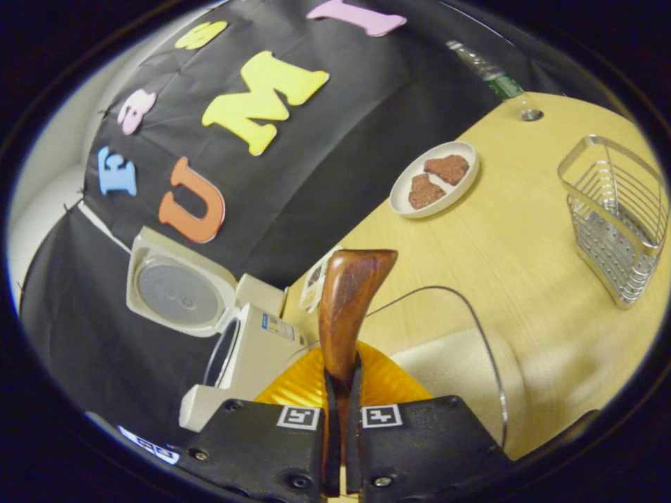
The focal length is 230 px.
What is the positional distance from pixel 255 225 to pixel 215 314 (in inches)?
15.64

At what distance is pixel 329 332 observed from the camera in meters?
0.087

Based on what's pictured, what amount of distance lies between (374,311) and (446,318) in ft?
0.439

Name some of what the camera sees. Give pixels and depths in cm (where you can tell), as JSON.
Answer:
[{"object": "brown wooden spoon", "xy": [348, 307], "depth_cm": 8.4}, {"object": "small divided dish", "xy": [312, 288], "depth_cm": 56.6}, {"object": "wire basket", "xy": [620, 209]}, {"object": "wooden table", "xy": [519, 237], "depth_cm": 19.2}, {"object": "open cooker", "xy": [254, 346], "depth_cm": 25.5}, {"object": "water bottle", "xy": [491, 76]}]

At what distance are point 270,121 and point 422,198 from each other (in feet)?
1.561

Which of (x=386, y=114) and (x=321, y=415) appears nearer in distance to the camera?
(x=321, y=415)

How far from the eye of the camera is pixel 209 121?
500 mm

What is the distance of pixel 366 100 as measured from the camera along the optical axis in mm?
447

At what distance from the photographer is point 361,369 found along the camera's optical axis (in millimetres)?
94

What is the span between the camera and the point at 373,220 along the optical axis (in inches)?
22.38

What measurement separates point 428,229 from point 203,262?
0.379 metres

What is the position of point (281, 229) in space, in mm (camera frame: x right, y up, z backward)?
(-171, 79, -692)

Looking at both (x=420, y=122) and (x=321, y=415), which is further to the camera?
(x=420, y=122)

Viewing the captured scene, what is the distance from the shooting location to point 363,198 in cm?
61.6

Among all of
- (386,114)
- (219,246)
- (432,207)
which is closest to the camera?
(432,207)

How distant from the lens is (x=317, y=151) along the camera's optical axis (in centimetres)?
55.3

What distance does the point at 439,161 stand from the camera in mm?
401

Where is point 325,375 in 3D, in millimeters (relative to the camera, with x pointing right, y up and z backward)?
(-5, -67, -92)
